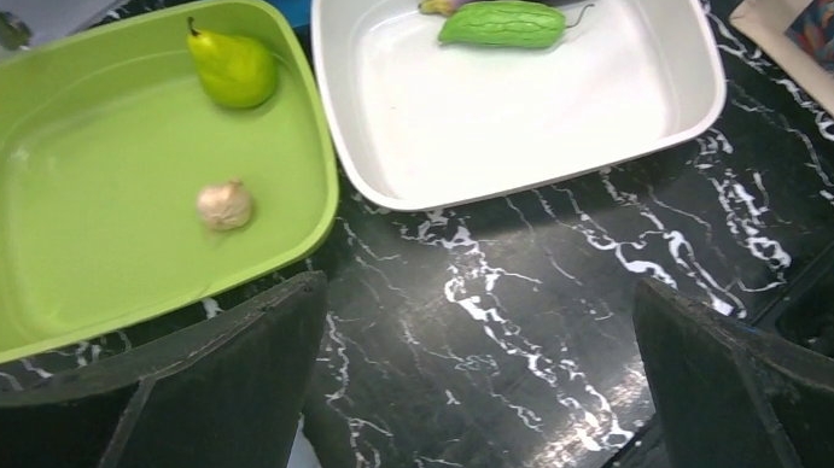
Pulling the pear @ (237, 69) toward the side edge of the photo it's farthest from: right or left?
right
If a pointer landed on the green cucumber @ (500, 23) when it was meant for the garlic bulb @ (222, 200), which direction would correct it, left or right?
left
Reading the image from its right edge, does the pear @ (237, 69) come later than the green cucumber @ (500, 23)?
yes
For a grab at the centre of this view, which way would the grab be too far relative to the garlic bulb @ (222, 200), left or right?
right
